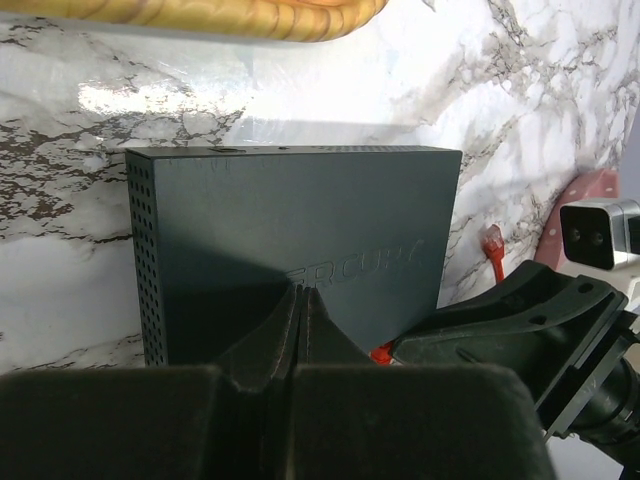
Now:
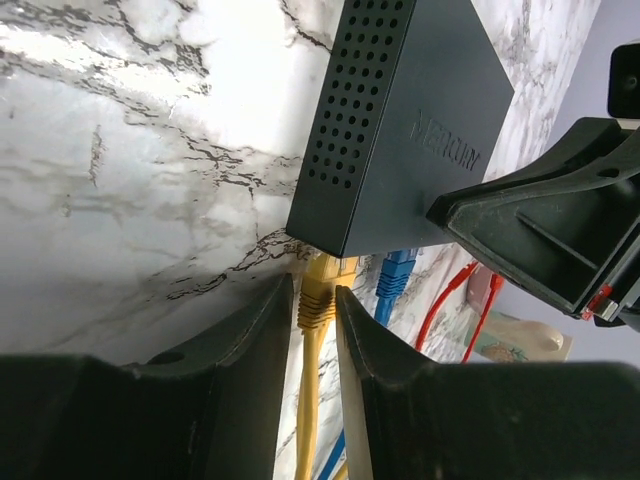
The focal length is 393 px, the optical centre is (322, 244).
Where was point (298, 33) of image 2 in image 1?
[96, 243]
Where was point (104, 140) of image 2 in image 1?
out of view
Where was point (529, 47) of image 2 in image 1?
[535, 45]
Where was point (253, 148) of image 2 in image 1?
[84, 348]
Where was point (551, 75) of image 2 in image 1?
[607, 42]
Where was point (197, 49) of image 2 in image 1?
out of view
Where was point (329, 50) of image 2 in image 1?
hidden
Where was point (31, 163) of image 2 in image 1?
out of view
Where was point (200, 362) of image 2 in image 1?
on the gripper
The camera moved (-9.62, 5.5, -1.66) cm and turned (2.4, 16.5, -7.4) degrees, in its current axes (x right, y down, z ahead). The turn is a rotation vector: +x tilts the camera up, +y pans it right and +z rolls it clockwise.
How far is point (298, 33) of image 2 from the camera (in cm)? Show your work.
Match in image 1: (96, 243)
Lens distortion: small
Without the rotation = (96, 243) rotated by (-2.4, -16.5, 7.4) degrees = (-88, 216)
Shift in x = -88 - 298 = -386 px
Pixels from centre = -88 - 322 = -410 px
Depth = (focal length * move right - pixels from centre * move ahead) / shift = (393 * (-9.62) - (-410) * (-1.66)) / (-386) = (-3780.66 - 680.6) / (-386) = -4461.26 / (-386) = 11.6 cm
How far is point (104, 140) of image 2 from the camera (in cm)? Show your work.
Match in image 1: out of view, so can't triangulate
Depth ≈ 8.1 cm
